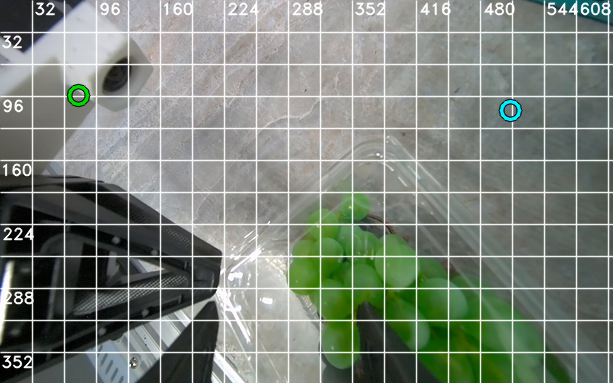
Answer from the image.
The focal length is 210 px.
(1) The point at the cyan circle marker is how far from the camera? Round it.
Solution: Roughly 15 cm
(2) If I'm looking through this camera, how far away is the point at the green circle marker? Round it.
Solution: Roughly 8 cm
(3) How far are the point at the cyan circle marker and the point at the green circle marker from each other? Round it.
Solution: Roughly 24 cm
